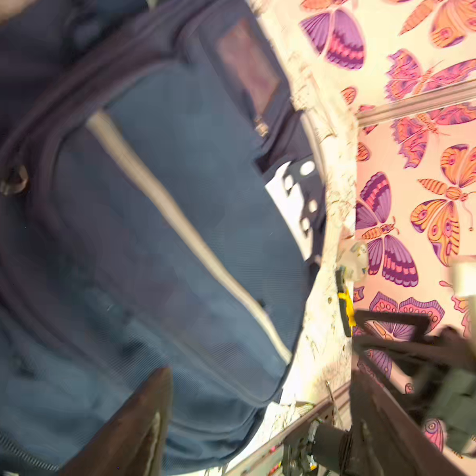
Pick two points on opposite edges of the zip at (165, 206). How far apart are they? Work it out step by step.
Real size ≈ 22.7 cm
Edges: (92, 115), (289, 361)
Size in the image = √((289 - 92)² + (361 - 115)²) = 315 px
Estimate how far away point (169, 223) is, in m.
0.161
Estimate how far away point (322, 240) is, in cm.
37.6
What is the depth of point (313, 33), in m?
0.592
